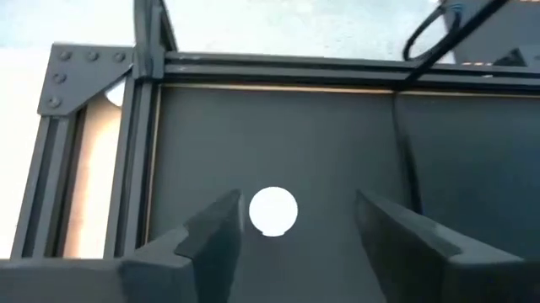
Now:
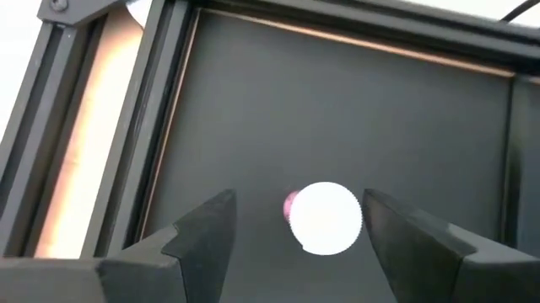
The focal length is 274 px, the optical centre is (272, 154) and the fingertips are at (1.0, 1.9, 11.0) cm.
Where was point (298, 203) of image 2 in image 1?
[254, 204]
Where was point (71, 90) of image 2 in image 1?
[69, 163]
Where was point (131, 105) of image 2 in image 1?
[121, 164]
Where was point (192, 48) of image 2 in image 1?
[160, 115]
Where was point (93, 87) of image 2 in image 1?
[88, 159]
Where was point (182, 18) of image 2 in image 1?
[150, 94]
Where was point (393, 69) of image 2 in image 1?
[308, 104]
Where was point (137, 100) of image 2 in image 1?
[126, 160]
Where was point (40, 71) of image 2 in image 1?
[45, 153]
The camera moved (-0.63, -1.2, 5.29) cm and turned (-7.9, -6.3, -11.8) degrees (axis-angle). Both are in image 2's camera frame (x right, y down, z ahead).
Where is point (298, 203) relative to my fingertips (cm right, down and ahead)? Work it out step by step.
Same point in image 1: (254, 204)
Lens distortion: small
Corrected for the turn = (254, 204) rotated by (7.9, 6.3, 11.8) degrees = (278, 164)
Parallax in y = 164 - 203 = -39 px
Pixels from centre = 164 - 154 = 10 px
Depth = (focal length * move down - pixels from centre * move ahead) / parallax = (274 * (-1.2) - 10 * 5.29) / (-39) = (-328.8 - 52.9) / (-39) = -381.7 / (-39) = 9.8 cm
Right of the camera = (x - centre x) * depth / focal length = (298 - 272) * 9.8 / 274 = 0.9 cm
Down from the camera = (y - centre y) * depth / focal length = (203 - 154) * 9.8 / 274 = 1.8 cm
Offset = (right, down, depth) - fingertips = (0.9, 1.8, 9.8) - (1.0, 1.9, 11.0) = (-0.1, -0.1, -1.2) cm
Between the fingers? yes
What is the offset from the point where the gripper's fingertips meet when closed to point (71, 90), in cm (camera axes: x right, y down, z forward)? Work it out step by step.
Same point in image 1: (69, 163)
Lens distortion: small
Corrected for the turn = (69, 163) rotated by (7.9, 6.3, 11.8) degrees = (116, 89)
Parallax in x = 116 - 71 = 45 px
Pixels from centre = 116 - 272 = -156 px
Depth = (focal length * move right - pixels from centre * move ahead) / parallax = (274 * (-0.63) - (-156) * 5.29) / 45 = (-172.62 - (-825.24)) / 45 = 652.62 / 45 = 14.5 cm
Right of the camera: about -10.8 cm
Down from the camera: about -3.4 cm
Offset = (right, down, depth) - fingertips = (-10.8, -3.4, 14.5) - (1.0, 1.9, 11.0) = (-11.8, -5.3, 3.5) cm
Between the fingers? no
